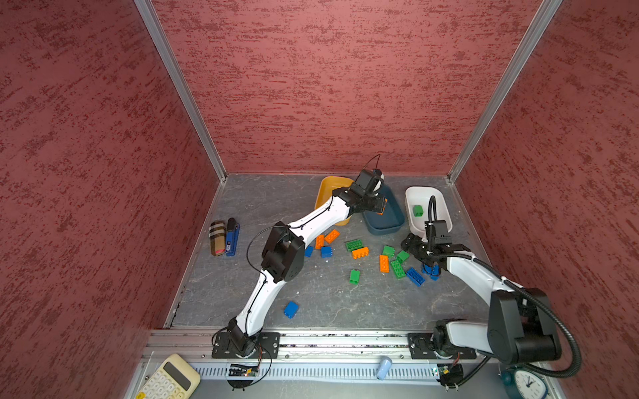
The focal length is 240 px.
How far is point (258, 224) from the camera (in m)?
1.05
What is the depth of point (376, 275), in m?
0.91
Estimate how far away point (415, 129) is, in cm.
106.3
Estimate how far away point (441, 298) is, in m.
0.86
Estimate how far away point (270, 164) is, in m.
1.23
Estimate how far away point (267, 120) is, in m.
1.03
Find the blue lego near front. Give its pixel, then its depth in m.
(291, 308), 0.831 m
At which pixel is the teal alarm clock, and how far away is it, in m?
(520, 379), 0.672 m
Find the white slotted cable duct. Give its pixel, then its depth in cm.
(429, 370), 71.7 cm
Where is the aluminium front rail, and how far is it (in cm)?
(297, 347), 76.5 cm
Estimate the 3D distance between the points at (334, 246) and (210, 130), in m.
0.75
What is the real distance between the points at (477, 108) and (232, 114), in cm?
101.7
